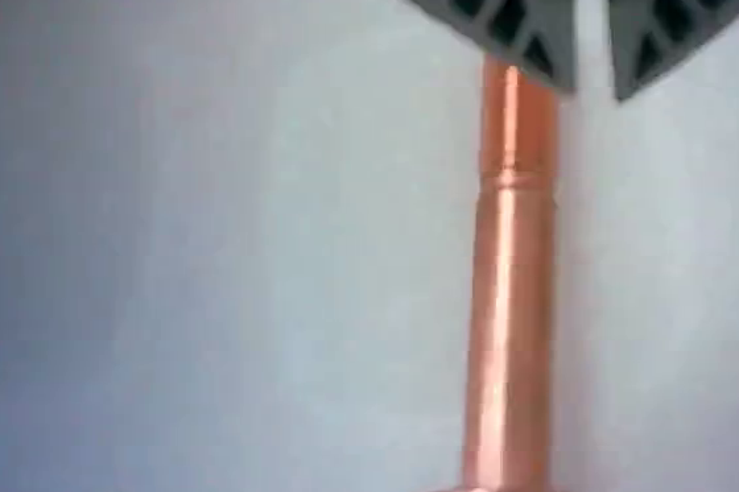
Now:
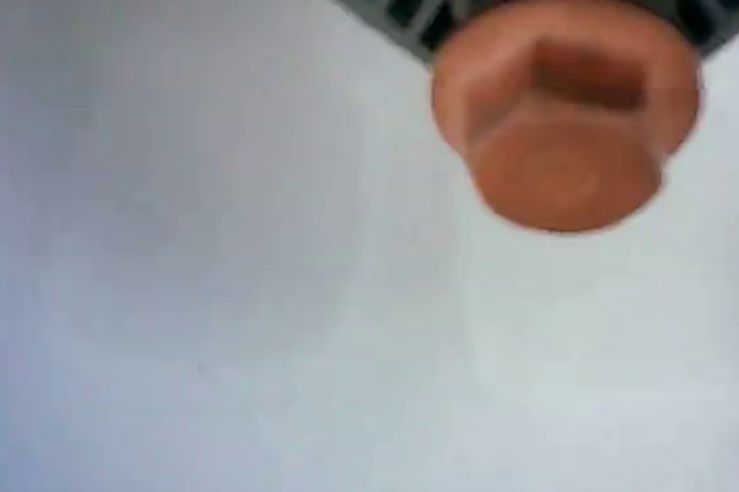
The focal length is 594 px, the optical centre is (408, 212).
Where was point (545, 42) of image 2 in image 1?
moved
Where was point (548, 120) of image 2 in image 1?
moved
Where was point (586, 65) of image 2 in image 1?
moved
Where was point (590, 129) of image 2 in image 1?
moved
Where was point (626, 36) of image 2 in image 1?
moved
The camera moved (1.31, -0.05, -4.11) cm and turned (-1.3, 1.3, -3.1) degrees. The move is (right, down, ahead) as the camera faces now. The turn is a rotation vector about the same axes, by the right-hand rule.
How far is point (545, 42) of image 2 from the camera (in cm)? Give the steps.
In image 1: it moved, so can't triangulate
Depth by eye ≈ 7.2 cm
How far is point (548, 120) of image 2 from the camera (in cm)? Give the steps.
In image 1: it moved, so can't triangulate
Depth by eye ≈ 6.9 cm
